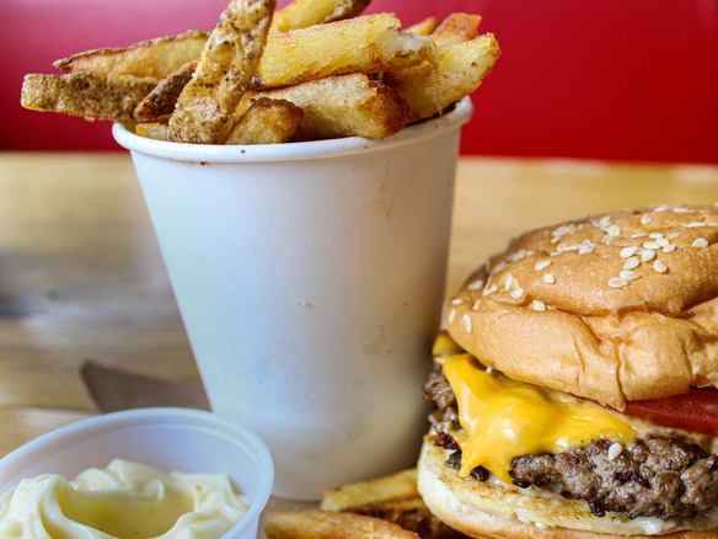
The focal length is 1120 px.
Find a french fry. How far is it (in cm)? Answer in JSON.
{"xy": [341, 51], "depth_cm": 26.6}
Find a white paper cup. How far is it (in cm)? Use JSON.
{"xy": [312, 287], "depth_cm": 29.4}
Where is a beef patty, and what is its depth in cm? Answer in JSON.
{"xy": [631, 469], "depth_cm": 27.4}
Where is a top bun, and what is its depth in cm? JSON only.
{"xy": [657, 302], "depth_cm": 27.4}
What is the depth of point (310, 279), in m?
0.293
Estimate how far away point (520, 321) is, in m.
0.286
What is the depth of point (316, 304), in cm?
29.7
